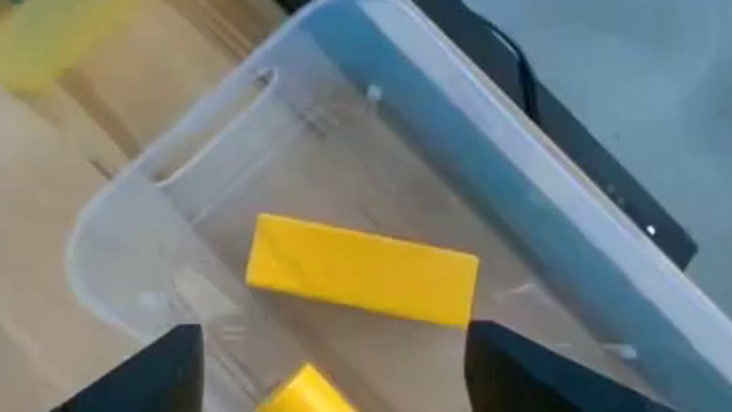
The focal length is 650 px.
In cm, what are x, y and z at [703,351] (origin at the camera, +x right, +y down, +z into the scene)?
(12.7, 5.6, 26.3)

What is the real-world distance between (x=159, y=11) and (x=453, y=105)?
0.139m

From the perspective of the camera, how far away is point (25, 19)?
22.6 cm

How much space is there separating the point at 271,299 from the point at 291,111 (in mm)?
84

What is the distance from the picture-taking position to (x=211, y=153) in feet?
0.926

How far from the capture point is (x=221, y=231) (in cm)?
27.7

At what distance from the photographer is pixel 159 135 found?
0.922 feet

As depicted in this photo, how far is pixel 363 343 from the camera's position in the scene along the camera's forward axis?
27.7 centimetres

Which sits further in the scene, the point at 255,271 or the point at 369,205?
the point at 369,205

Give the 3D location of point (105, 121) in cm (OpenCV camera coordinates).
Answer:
(-11.7, -3.8, 27.8)

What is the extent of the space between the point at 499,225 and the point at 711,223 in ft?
3.533

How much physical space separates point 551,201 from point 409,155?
6.2 centimetres

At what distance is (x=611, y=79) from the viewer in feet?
4.072

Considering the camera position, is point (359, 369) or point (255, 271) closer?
point (255, 271)

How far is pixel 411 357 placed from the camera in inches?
10.97

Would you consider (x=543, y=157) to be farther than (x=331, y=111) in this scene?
No

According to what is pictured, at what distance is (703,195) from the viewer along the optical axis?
1.227 m

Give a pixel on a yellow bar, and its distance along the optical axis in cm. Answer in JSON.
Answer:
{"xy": [359, 269], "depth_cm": 25.8}
